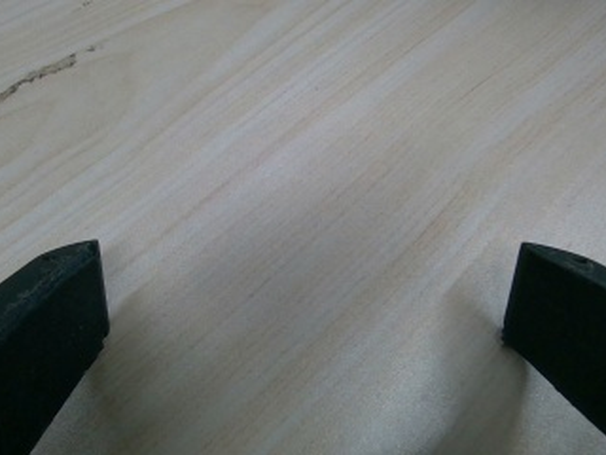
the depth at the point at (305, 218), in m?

about 0.115 m

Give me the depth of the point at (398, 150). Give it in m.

about 0.128 m

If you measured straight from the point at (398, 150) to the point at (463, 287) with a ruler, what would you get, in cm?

about 4.5 cm

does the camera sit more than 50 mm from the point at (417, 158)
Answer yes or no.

yes

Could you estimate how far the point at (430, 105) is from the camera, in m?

about 0.138 m

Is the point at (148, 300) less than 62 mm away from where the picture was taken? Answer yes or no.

no

